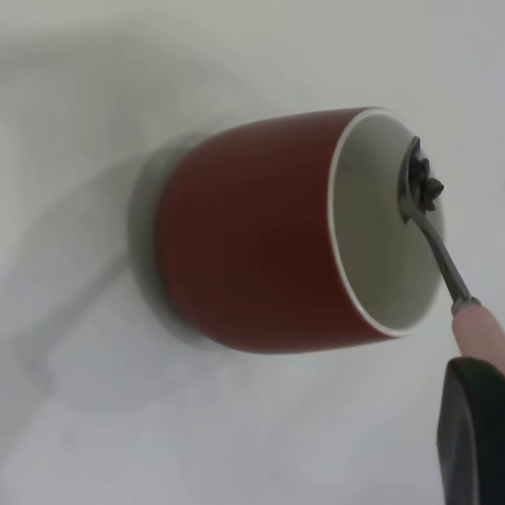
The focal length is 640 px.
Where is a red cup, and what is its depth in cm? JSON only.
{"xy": [288, 253], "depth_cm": 20.6}
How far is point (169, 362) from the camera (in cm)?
26.7
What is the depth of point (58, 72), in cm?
24.4
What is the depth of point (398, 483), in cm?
38.1
